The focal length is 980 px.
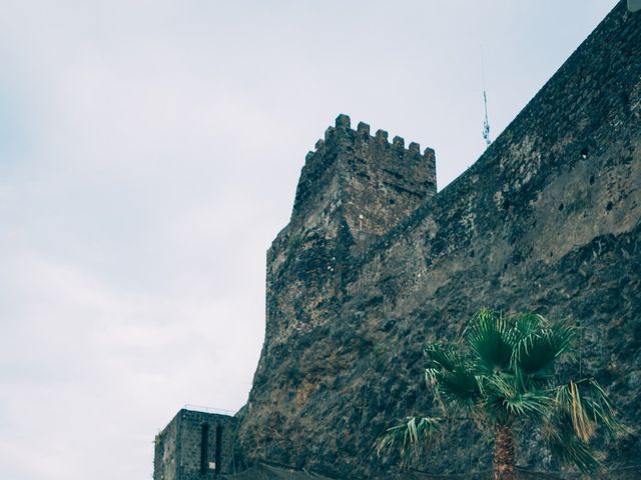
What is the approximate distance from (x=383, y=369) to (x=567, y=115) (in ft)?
22.4

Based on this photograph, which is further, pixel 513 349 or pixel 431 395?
pixel 431 395

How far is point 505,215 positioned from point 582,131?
2.66 m

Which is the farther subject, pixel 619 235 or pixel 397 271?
pixel 397 271

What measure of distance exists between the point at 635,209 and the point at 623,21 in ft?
12.4

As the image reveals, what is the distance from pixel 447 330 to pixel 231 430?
10.5m

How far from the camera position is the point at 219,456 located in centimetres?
2816

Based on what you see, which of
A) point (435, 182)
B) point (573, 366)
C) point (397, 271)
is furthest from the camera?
point (435, 182)

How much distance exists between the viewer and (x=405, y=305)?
907 inches

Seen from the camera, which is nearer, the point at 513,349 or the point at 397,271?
the point at 513,349

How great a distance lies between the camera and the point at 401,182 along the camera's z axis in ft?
96.9

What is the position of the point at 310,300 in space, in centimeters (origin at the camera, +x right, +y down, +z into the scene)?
(-26, 168, 2711)

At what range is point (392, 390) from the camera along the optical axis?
807 inches

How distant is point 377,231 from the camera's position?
91.5 feet

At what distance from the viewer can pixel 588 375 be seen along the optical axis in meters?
15.2

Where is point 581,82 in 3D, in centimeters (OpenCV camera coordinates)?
(501, -303, 1875)

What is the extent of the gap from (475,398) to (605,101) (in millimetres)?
8208

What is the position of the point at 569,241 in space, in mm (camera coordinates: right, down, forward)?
(4584, 28, 17969)

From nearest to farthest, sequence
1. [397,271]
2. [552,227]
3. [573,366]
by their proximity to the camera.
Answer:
1. [573,366]
2. [552,227]
3. [397,271]

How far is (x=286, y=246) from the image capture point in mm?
29344

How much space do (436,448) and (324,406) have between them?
5946 mm

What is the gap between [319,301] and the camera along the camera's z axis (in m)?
26.8

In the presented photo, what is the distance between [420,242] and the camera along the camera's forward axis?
76.3 ft
